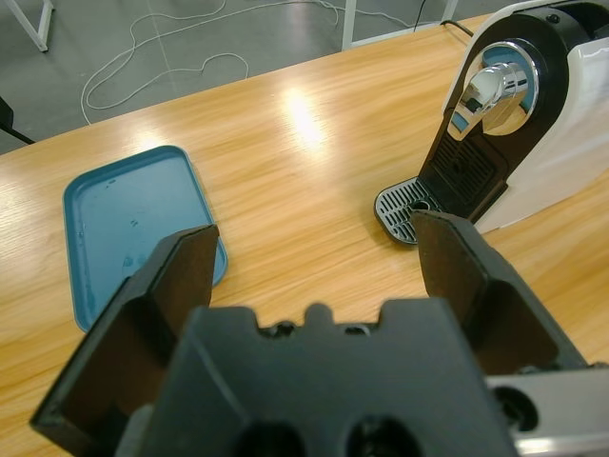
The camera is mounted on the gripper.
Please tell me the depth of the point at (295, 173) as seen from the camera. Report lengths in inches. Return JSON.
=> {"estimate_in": 15.5}
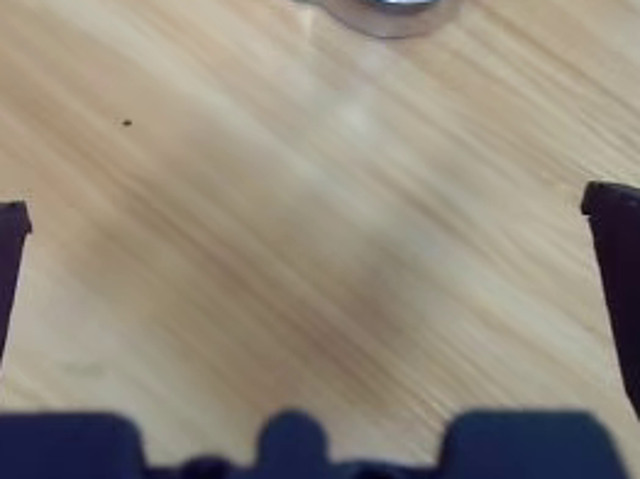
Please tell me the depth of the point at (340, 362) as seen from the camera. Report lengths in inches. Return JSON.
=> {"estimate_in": 9.9}
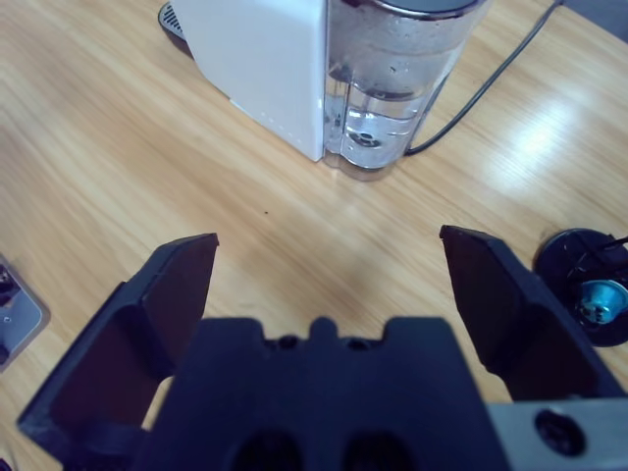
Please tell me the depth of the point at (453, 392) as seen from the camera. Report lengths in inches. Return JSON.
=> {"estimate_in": 1.8}
